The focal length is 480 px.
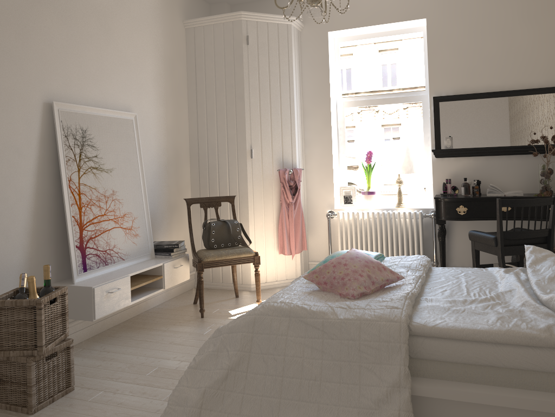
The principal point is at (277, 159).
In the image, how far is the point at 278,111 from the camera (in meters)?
4.58

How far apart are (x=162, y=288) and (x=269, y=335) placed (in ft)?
5.69

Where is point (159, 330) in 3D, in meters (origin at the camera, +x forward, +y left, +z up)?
(3.40, 0.84, -1.21)

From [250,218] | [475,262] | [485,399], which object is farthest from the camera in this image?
[250,218]

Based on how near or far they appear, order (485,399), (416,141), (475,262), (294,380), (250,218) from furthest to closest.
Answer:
(416,141) → (250,218) → (475,262) → (294,380) → (485,399)

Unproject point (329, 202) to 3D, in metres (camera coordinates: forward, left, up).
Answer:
(4.83, -0.53, -0.42)

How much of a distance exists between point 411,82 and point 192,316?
9.97 ft

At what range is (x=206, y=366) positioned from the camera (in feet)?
6.87

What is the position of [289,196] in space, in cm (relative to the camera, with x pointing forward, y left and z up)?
(452, -12, -35)

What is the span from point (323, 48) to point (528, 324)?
3520 mm

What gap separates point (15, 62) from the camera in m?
2.85

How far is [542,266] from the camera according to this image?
2.51 meters

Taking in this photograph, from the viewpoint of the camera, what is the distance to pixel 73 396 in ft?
8.04

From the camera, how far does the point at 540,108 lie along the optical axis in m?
4.16

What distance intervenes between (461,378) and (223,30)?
361 centimetres

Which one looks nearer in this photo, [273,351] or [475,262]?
[273,351]

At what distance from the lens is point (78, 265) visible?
3.07 meters

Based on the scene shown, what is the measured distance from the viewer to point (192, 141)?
4.65 meters

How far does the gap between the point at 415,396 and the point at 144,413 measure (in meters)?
1.25

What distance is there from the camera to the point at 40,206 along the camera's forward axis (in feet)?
9.79

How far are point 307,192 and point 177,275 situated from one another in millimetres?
1683

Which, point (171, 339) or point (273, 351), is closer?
point (273, 351)

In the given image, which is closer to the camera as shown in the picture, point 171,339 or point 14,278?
point 14,278
